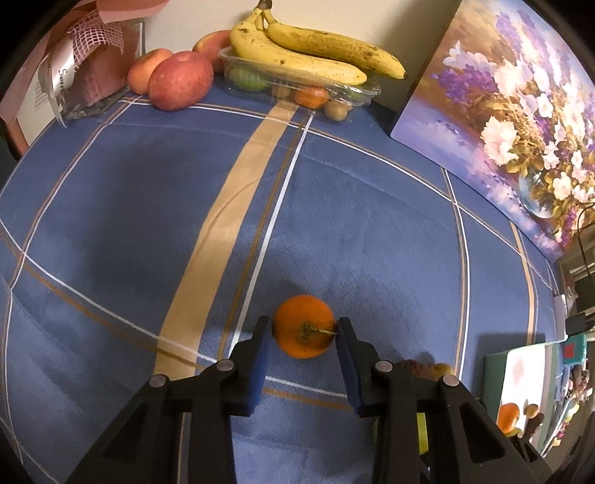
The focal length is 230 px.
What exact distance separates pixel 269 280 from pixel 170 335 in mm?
71

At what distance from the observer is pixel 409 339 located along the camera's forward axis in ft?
0.50

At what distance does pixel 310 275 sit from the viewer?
151mm

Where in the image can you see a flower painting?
[501,111]

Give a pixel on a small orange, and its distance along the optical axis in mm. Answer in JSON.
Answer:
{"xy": [304, 327], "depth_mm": 108}

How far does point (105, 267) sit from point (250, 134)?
6.54 inches

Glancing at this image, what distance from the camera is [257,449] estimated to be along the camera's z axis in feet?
0.34

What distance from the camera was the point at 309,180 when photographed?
0.18 metres

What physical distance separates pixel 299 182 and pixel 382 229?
0.261ft

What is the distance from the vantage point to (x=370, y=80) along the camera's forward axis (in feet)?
0.65

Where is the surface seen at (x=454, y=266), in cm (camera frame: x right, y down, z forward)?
(15.5, 0.5, 19.1)

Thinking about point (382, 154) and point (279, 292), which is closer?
point (279, 292)

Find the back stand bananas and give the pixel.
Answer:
(316, 48)

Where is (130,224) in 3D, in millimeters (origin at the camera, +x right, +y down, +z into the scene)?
(-124, -27, 130)

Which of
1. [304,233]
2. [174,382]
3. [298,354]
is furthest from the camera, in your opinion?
[304,233]

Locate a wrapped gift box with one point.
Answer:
(93,75)

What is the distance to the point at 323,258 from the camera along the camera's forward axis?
0.16m

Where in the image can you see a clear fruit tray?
(297, 86)

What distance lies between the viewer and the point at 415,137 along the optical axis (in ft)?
0.78

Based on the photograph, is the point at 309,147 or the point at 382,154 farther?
the point at 382,154

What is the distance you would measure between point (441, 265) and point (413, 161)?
0.14 metres

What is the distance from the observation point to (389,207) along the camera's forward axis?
0.632 feet
